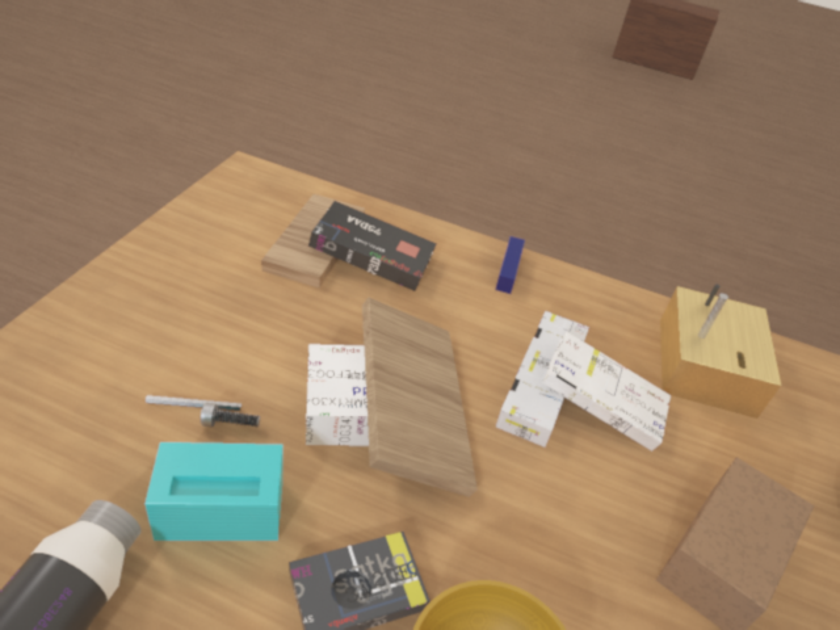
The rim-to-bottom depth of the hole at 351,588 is 9 millimeters.
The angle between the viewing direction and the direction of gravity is 48 degrees.
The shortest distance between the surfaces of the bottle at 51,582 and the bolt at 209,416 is 83 millimeters.
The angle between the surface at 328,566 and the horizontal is 0 degrees.
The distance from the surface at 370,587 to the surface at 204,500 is 101 millimeters.
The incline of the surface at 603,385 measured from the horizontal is 15 degrees.
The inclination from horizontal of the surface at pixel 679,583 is 90 degrees.
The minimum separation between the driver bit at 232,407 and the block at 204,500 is 53 millimeters.
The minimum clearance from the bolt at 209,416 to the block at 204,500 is 36 millimeters.
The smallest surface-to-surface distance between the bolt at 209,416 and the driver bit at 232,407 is 4 millimeters.
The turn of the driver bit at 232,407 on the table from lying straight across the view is 0 degrees.
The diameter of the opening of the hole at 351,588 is 22 millimeters.
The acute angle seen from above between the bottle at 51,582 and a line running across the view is 71 degrees.
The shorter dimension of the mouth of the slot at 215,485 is 12 millimeters.
